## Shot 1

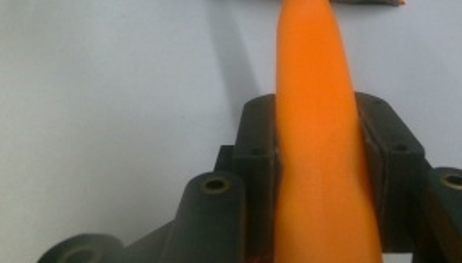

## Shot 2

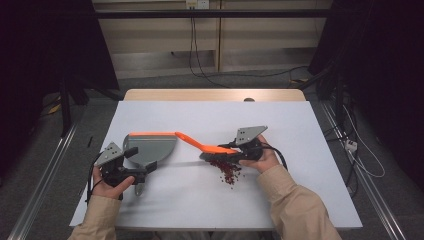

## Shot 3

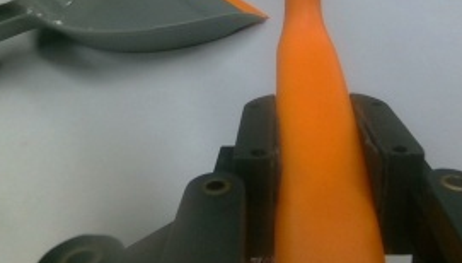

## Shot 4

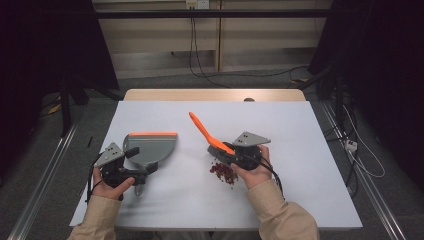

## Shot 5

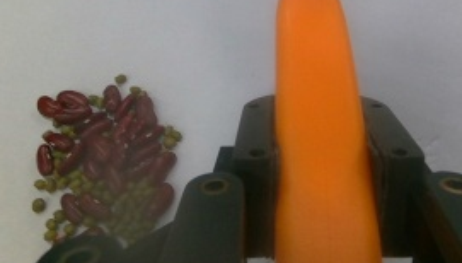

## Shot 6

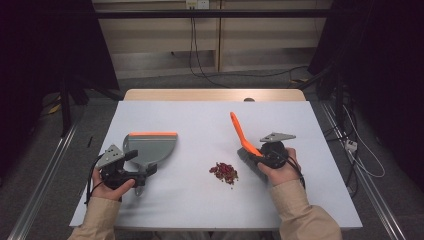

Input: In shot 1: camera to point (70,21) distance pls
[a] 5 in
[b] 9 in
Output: b
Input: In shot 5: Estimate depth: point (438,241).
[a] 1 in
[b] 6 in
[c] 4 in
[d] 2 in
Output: d
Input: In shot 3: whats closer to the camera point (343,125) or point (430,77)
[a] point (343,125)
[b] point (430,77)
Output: a
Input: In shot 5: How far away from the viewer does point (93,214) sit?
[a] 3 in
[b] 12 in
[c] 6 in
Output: c
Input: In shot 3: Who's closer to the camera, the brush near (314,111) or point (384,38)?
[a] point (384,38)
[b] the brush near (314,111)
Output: b
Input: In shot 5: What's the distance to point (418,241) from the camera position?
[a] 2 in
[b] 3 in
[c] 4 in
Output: b
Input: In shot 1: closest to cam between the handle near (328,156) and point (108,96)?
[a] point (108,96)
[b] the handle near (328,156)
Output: b
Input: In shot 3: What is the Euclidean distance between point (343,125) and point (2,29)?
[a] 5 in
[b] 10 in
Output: b
